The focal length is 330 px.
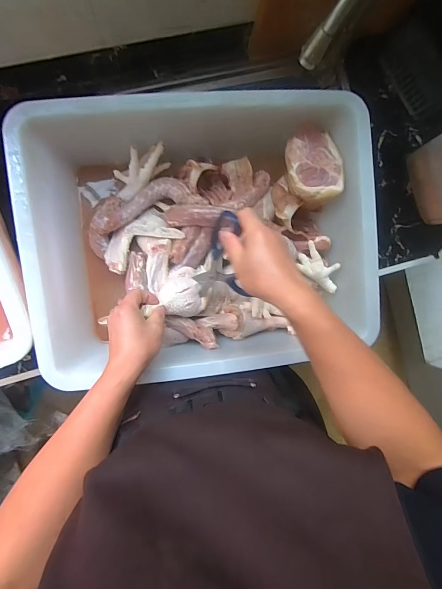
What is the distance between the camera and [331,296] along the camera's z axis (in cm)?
57.9

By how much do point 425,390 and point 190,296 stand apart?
1246 mm

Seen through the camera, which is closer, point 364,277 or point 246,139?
point 364,277

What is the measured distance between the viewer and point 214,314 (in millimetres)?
545

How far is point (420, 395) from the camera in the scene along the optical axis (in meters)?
1.342

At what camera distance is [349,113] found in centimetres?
48.2

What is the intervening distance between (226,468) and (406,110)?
0.721 meters

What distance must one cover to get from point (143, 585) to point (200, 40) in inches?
28.57

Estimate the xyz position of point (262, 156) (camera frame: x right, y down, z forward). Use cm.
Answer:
(7.2, -23.8, 57.0)

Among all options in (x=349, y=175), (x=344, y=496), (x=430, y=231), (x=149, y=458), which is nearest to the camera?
(x=344, y=496)

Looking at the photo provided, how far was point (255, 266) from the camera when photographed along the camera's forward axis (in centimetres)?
36.9

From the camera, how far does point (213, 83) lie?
57.7 cm

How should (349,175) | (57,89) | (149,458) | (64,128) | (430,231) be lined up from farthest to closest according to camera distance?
(430,231) → (57,89) → (349,175) → (64,128) → (149,458)

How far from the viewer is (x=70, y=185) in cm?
48.3

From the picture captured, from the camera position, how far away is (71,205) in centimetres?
49.1

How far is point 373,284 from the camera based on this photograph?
49.0cm

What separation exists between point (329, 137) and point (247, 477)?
0.495 m

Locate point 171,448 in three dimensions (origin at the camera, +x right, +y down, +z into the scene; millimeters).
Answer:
(-43, 136, 283)

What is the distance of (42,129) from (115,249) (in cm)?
19.2

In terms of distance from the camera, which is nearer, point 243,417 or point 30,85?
point 243,417

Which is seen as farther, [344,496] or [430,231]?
[430,231]

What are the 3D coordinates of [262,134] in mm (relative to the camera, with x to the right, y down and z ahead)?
(70, -267, 551)

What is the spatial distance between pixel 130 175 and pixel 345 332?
0.412m
